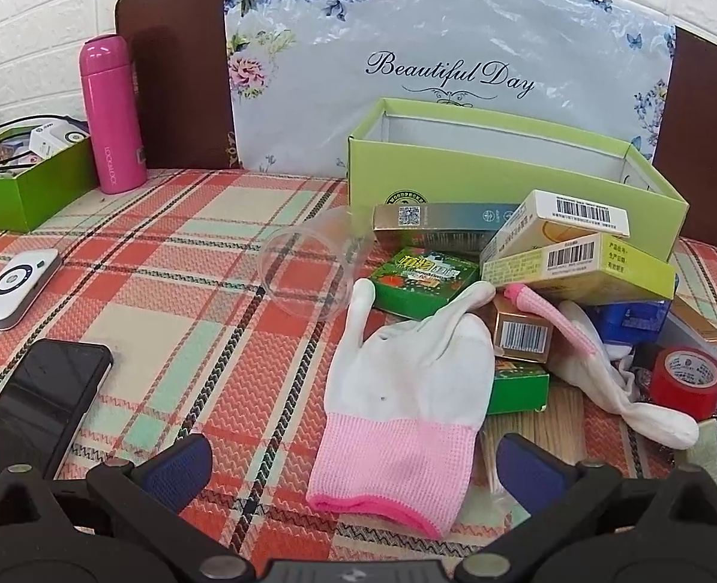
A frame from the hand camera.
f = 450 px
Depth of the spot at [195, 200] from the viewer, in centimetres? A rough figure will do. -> 43 centimetres.
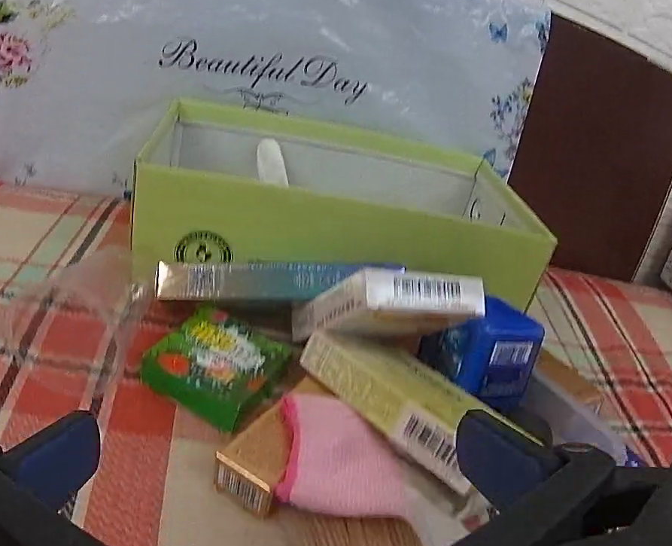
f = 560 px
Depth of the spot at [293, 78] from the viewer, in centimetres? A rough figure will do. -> 44 centimetres.
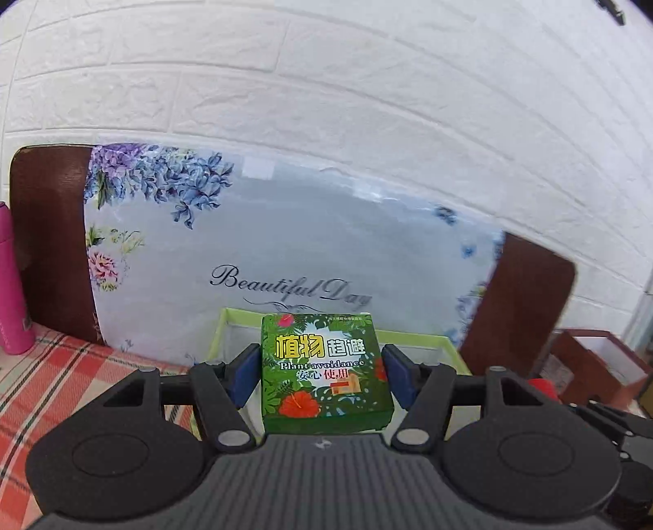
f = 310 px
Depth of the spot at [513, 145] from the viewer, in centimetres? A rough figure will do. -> 29 centimetres.
